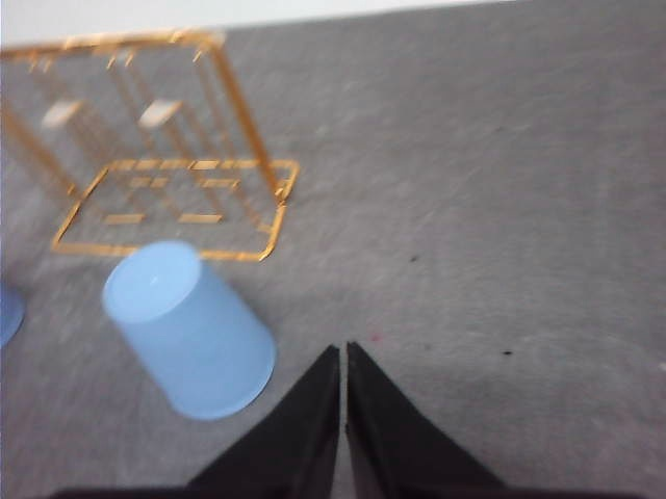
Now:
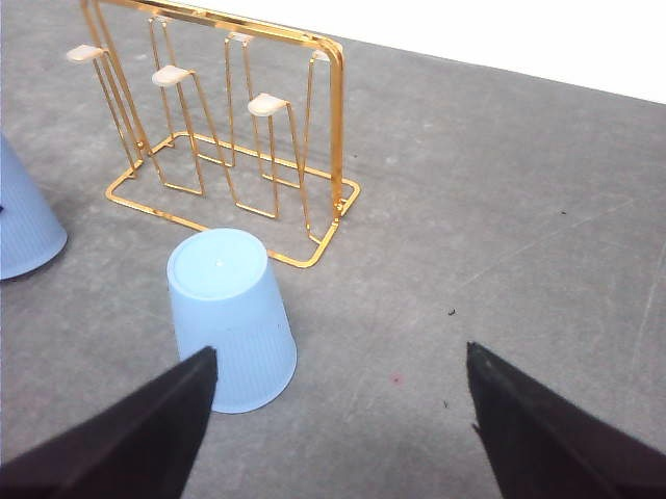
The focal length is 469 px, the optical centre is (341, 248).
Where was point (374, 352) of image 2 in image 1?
[347, 319]
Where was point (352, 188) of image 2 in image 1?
[289, 168]
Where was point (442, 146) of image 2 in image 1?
[369, 100]
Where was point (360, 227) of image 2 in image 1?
[307, 203]
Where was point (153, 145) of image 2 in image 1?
[86, 186]
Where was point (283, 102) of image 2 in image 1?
[177, 104]
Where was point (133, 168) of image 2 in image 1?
[73, 214]
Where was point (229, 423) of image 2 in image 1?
[224, 427]
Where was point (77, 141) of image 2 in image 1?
[12, 205]
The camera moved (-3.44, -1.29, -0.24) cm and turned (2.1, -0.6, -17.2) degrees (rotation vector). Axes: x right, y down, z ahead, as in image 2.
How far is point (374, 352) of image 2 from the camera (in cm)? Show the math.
In image 1: (347, 319)
Lens distortion: small
Corrected for the turn = (347, 319) rotated by (-2.1, 0.6, 17.2) degrees = (328, 336)
Disparity in x = 328 - 374 = -46 px
Pixels from centre = 328 - 341 = -13 px
Depth = (focal length · move right - pixels from centre · move ahead) / disparity = (469 · (-3.44) - (-13) · (-0.24)) / (-46) = (-1613.36 - 3.12) / (-46) = -1616.48 / (-46) = 35.1 cm
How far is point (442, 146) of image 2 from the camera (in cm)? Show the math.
In image 1: (369, 100)
Lens distortion: small
Corrected for the turn = (369, 100) rotated by (-2.1, 0.6, 17.2) degrees = (413, 134)
Disparity in x = 413 - 442 = -29 px
Pixels from centre = 413 - 341 = 72 px
Depth = (focal length · move right - pixels from centre · move ahead) / disparity = (469 · (-3.44) - 72 · (-0.24)) / (-29) = (-1613.36 - (-17.28)) / (-29) = -1596.08 / (-29) = 55.0 cm
